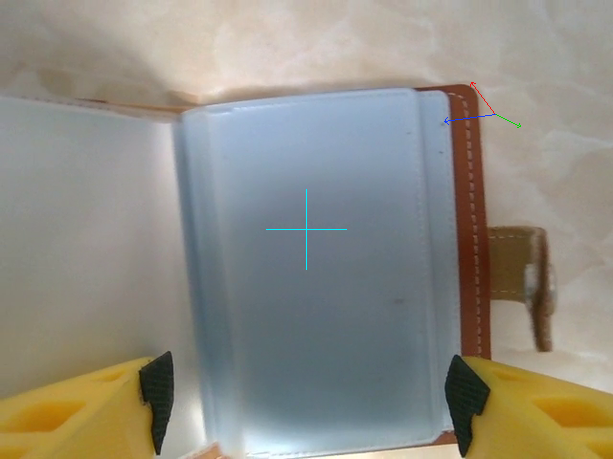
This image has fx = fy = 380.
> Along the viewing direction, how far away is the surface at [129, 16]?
Approximately 0.105 m.
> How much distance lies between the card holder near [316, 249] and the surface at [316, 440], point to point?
Approximately 0.055 m.
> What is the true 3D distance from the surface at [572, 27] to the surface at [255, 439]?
Approximately 0.148 m.
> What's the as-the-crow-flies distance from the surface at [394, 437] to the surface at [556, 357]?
Approximately 0.056 m.
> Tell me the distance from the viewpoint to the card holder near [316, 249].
Approximately 0.104 m.
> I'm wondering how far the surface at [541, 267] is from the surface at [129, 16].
Approximately 0.140 m.
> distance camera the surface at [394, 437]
Approximately 0.109 m.
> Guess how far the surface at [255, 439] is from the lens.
Approximately 0.105 m.
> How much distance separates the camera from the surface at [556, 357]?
Approximately 0.114 m.
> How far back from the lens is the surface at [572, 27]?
Approximately 0.107 m.
